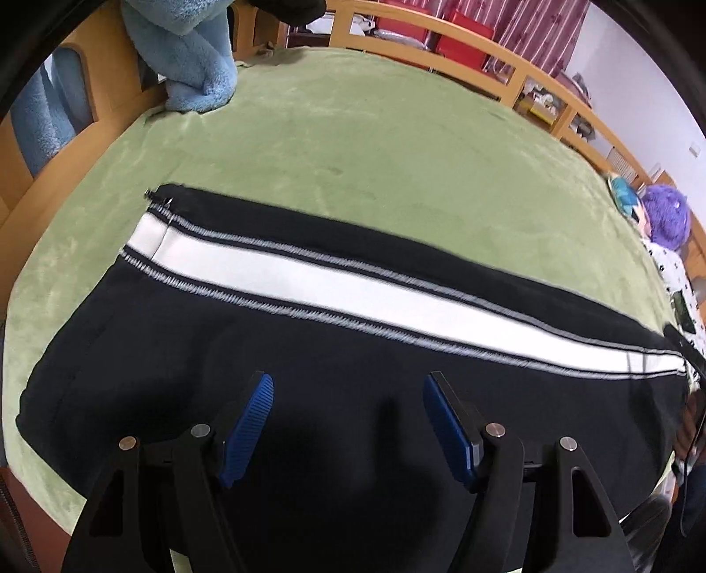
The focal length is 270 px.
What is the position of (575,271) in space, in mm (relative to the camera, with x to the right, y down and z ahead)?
(322, -50, 286)

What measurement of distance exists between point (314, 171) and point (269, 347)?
19.7cm

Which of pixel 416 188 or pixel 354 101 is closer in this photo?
pixel 416 188

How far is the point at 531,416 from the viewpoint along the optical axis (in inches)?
6.27

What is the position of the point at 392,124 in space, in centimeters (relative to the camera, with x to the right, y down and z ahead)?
(7.0, -29.2, 36.1)

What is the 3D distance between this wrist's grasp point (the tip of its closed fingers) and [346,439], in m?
0.035

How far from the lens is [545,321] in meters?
0.195

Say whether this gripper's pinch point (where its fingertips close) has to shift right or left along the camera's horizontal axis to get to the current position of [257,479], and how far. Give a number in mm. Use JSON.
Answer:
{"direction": "left", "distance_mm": 46}

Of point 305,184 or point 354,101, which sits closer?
point 305,184

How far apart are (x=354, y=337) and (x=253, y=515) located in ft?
0.389

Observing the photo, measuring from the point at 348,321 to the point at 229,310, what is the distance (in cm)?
7.4

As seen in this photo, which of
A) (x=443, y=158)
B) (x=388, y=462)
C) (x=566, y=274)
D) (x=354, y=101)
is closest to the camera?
(x=388, y=462)

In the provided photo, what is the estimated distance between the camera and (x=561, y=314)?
202 millimetres

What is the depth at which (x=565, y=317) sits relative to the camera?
0.202m

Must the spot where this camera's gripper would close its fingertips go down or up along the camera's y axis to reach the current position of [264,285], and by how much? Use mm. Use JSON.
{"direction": "up", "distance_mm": 48}

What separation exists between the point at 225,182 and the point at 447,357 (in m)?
0.249

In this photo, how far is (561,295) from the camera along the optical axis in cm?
20.8

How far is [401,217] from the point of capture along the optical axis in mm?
245

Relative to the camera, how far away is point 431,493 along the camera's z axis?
0.397 feet

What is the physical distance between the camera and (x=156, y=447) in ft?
0.208

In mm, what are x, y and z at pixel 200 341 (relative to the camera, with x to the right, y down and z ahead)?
(-87, 20, 142)

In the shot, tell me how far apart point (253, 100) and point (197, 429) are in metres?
0.490

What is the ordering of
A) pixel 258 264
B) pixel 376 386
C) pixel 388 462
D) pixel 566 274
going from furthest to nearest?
1. pixel 566 274
2. pixel 258 264
3. pixel 376 386
4. pixel 388 462

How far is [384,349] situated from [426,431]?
0.056 meters

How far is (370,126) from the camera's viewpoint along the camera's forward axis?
13.43 inches

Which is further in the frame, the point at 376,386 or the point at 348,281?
the point at 348,281

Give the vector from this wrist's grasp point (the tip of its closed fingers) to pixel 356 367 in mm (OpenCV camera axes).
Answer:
(4, 0, 24)
